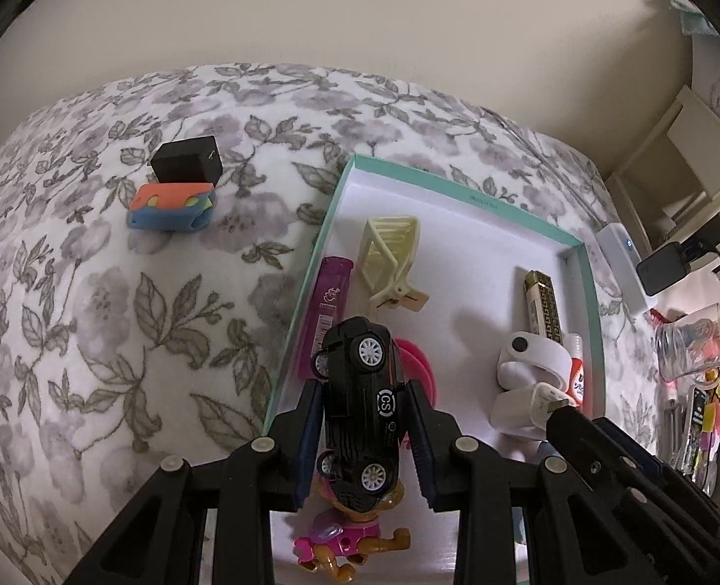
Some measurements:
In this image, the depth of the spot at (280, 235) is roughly 212 mm.
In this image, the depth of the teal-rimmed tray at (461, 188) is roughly 228 mm.
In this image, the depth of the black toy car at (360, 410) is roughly 99 mm.
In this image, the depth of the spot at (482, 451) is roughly 69 mm.
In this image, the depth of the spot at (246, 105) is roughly 280 mm.
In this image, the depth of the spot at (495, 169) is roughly 296 mm.
